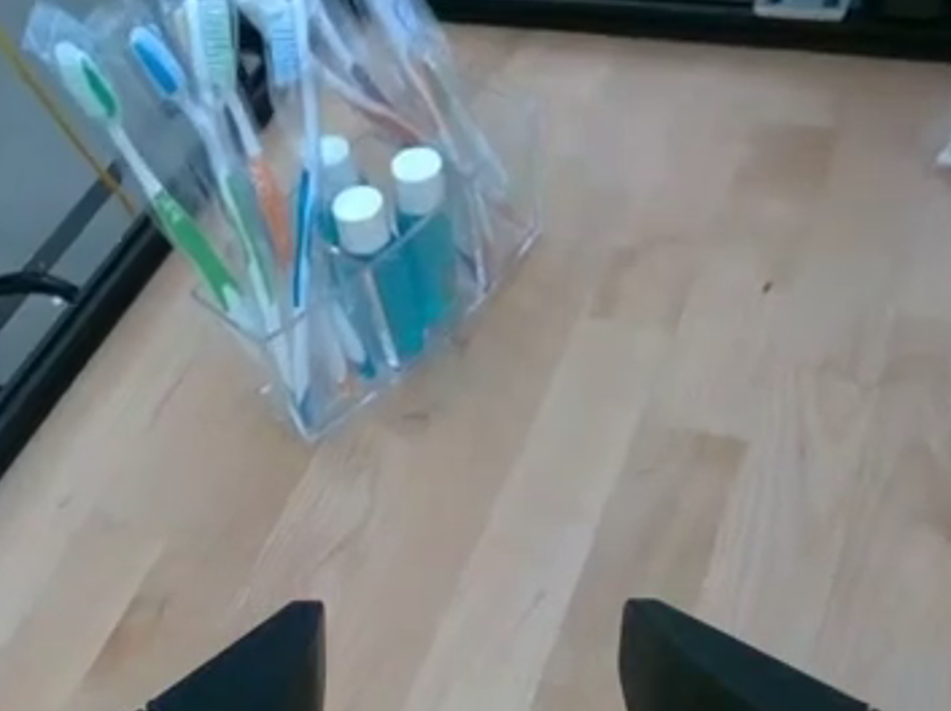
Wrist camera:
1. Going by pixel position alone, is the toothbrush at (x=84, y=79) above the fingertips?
Yes
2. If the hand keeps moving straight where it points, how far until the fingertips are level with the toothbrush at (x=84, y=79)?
26 cm
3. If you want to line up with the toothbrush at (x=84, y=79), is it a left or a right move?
Left
